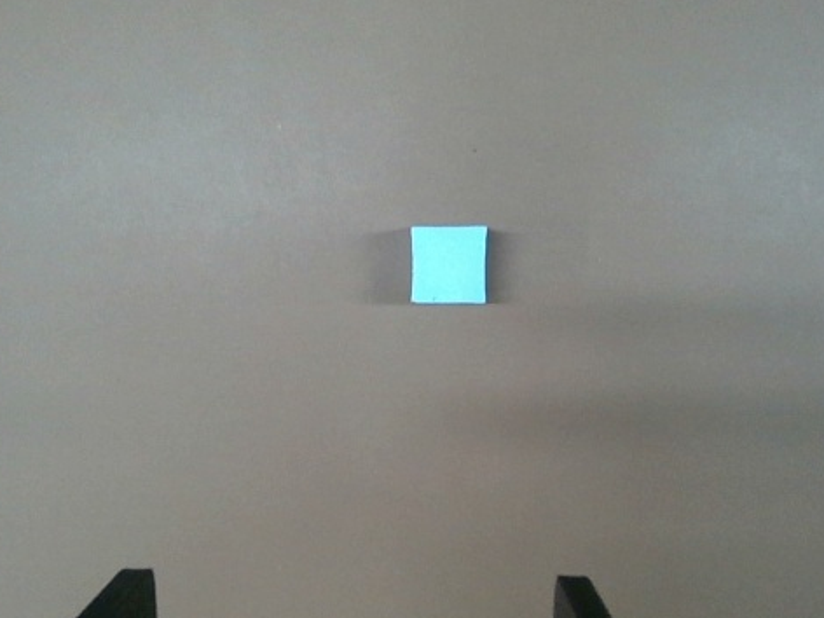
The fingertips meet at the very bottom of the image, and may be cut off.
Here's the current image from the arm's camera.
Operator: State the distance between the gripper fingertips and the blue block. (in centimetres)
Robot: ~40.0cm
